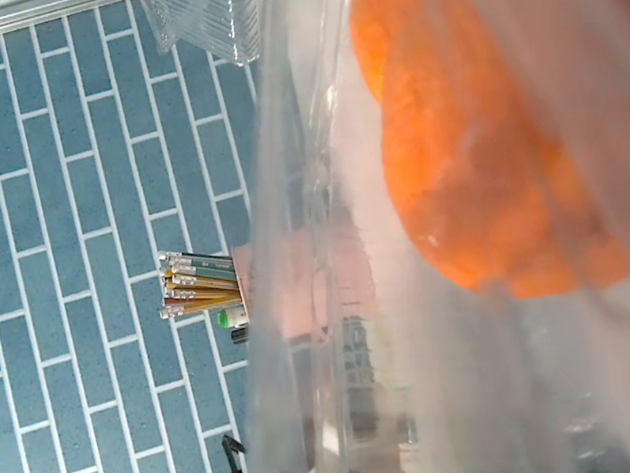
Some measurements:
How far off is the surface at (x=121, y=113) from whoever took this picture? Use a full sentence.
From the lens, the surface at (x=121, y=113) is about 63.0 cm away.

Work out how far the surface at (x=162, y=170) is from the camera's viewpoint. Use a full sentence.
The distance from the camera to the surface at (x=162, y=170) is 63.1 cm.

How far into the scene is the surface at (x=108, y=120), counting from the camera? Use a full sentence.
From the lens, the surface at (x=108, y=120) is about 62.7 cm away.

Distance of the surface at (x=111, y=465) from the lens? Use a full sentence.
Looking through the camera, the surface at (x=111, y=465) is about 60.3 cm away.

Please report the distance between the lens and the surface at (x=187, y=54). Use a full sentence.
The depth of the surface at (x=187, y=54) is 64.5 cm.

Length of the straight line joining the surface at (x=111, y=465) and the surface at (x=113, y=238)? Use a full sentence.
In the real scene, the surface at (x=111, y=465) and the surface at (x=113, y=238) are separated by 24.6 cm, point to point.

